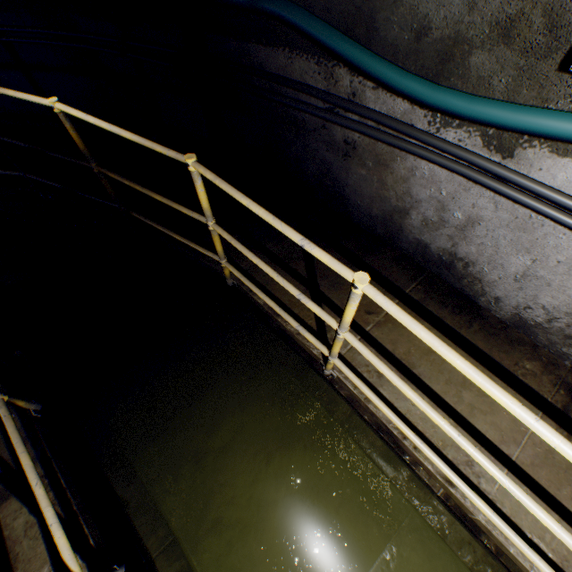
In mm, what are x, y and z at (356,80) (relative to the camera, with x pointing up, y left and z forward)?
(1514, -518, 2111)

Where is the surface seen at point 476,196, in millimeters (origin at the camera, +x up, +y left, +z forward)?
(633, -1345, 2016)

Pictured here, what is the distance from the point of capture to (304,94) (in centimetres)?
244

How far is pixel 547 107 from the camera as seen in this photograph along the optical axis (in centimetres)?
148

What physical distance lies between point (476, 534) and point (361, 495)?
0.89 metres

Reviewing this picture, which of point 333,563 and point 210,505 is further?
point 210,505

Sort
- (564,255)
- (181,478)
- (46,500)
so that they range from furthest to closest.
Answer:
(181,478) → (564,255) → (46,500)

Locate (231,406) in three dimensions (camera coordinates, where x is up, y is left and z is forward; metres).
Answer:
(-1.28, 0.58, 3.04)

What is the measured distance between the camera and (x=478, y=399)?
6.94 ft

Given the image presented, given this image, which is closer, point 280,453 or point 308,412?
point 280,453

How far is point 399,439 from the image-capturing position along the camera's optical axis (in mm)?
2004

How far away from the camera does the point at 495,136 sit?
1.72 metres

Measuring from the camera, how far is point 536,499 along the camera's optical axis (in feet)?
5.89

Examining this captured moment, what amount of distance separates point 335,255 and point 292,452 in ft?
6.52

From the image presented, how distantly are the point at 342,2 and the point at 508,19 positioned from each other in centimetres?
100

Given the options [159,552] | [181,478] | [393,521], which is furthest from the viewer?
[181,478]

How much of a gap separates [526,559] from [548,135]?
7.66ft

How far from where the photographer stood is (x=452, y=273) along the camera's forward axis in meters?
2.57

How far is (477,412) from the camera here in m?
2.07

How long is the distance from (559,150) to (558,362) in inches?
65.0

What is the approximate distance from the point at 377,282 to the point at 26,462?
110 inches

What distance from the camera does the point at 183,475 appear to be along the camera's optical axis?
107 inches

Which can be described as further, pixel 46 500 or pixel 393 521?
pixel 393 521
